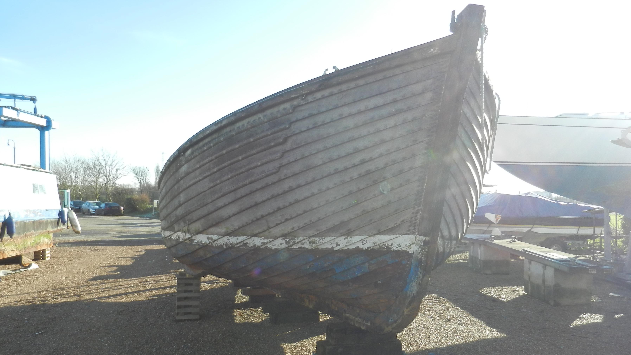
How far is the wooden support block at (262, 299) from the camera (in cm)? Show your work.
Opposite edges: (248, 299), (275, 297)
Actual size: about 33.3 cm
Apparent size = sqrt((275 - 248)^2 + (299 - 297)^2) = 27 px
Focal length: about 380 px
Distance = focal length * actual size / apparent size = 380 * 33.3 / 27 = 468.7 cm
